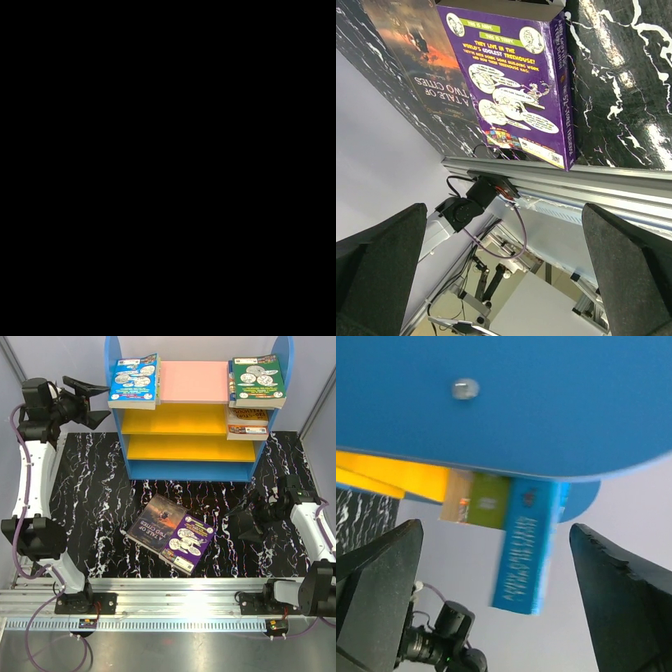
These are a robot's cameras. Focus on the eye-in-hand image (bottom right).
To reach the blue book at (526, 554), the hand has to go right.
